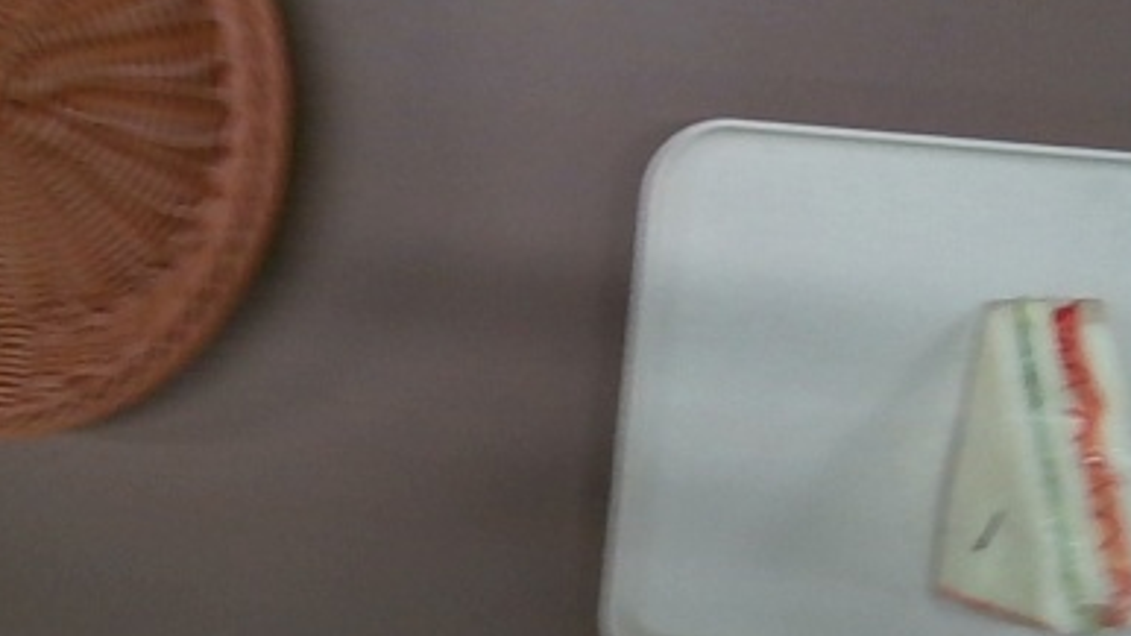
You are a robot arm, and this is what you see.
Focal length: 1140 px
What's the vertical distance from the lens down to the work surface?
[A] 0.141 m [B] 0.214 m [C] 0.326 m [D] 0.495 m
[D]
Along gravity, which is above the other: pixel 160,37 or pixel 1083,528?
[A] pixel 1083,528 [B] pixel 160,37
[A]
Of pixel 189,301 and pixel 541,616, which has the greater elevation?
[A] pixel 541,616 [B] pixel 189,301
[B]
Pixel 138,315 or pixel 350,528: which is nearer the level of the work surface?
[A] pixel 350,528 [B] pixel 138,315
[A]
